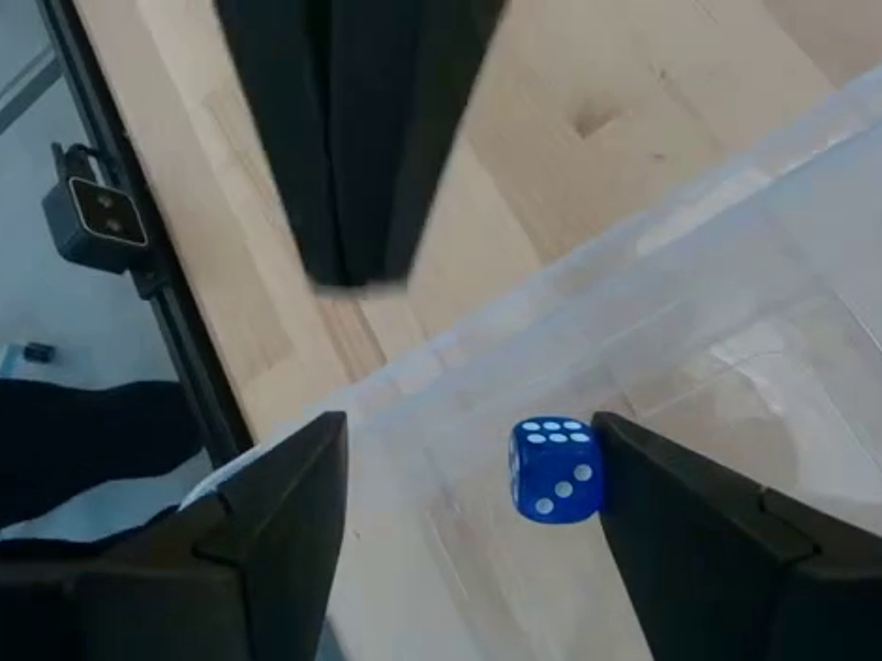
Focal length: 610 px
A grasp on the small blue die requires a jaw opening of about 15 mm.
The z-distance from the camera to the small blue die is 101 mm.
